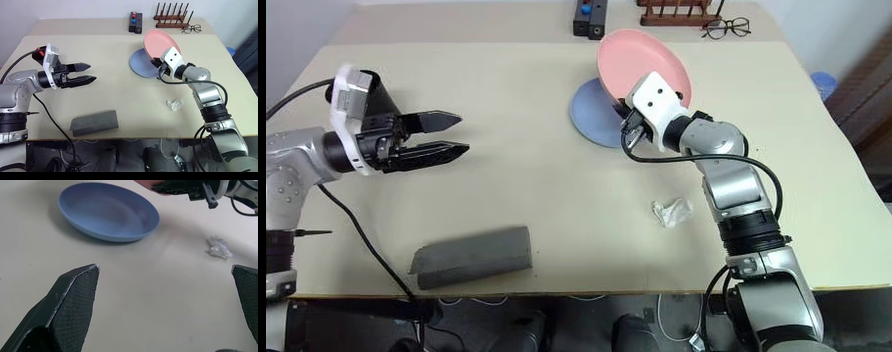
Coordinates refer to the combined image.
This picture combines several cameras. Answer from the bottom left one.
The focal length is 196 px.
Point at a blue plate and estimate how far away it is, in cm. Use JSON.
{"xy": [108, 210], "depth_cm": 39.4}
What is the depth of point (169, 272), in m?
0.32
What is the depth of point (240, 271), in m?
0.10
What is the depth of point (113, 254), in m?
0.31
